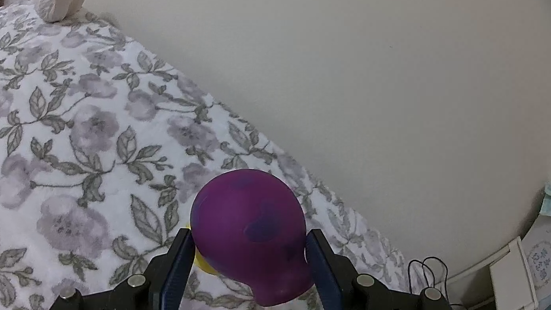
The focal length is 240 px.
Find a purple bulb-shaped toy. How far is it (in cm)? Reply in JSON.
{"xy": [248, 225], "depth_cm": 9.9}
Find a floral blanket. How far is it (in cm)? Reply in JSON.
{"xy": [76, 150], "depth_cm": 21.8}
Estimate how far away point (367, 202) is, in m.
0.45
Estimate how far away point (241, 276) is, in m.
0.10
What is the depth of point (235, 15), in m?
0.34
